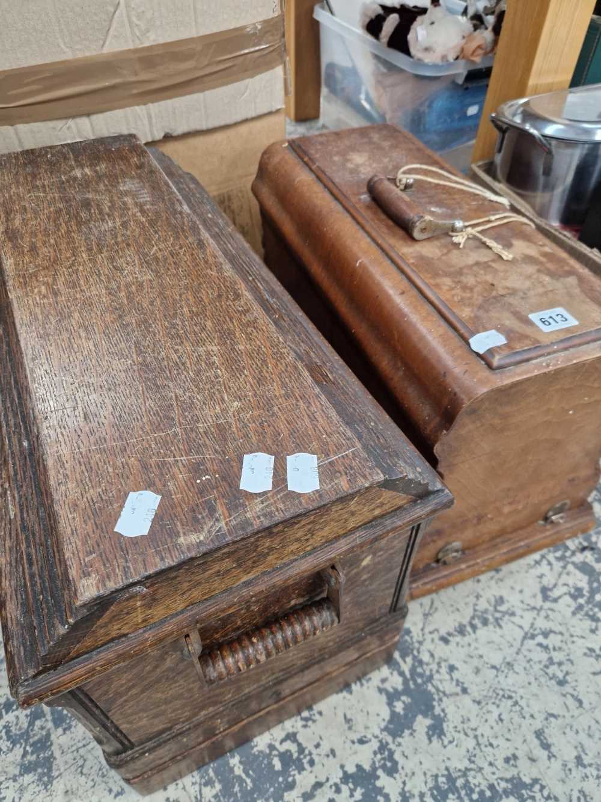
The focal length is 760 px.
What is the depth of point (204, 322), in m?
0.594
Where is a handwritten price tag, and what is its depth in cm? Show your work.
Pixel: (138, 513)
Endpoints: (124, 535), (151, 492)
Size in pixels = √((151 − 124)² + (535 − 492)²) = 51 px
Physical size ≈ 3.2 cm
Distance = focal length × physical size / size in pixels = 760 × 3.2 / 51 = 47.7 cm
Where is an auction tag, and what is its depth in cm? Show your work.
Pixel: (553, 319)
Endpoints: (530, 318), (577, 321)
Size in pixels = √((577 − 530)² + (321 − 318)²) = 47 px
Physical size ≈ 4.0 cm
Distance = focal length × physical size / size in pixels = 760 × 4.0 / 47 = 64.7 cm
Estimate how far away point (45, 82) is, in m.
0.764
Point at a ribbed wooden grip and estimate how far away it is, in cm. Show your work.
Pixel: (268, 641)
Endpoints: (204, 672), (335, 609)
Size in pixels = √((335 − 204)² + (672 − 609)²) = 145 px
Physical size ≈ 11.3 cm
Distance = focal length × physical size / size in pixels = 760 × 11.3 / 145 = 59.2 cm
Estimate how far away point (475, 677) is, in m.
0.777
